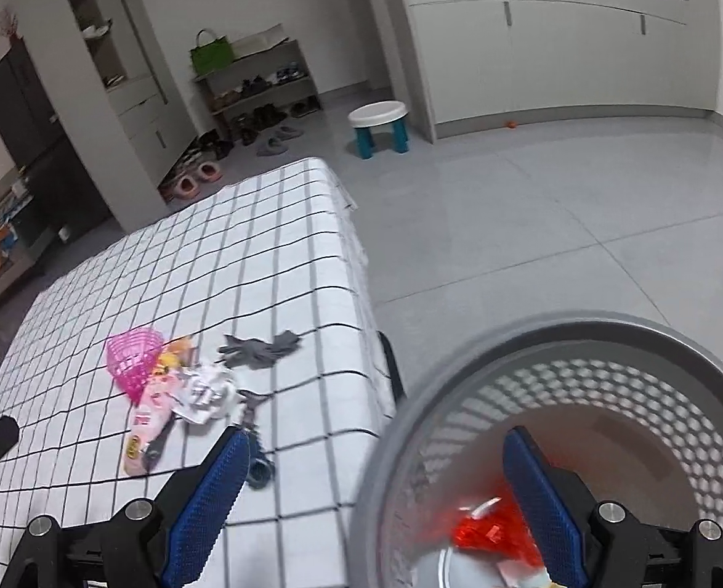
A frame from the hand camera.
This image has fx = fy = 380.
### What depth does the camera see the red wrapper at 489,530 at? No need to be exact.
30 cm or so.

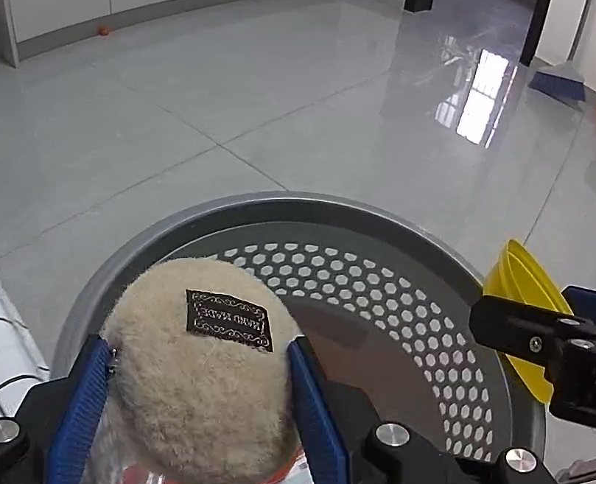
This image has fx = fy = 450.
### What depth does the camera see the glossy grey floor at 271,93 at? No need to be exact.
136 cm or so.

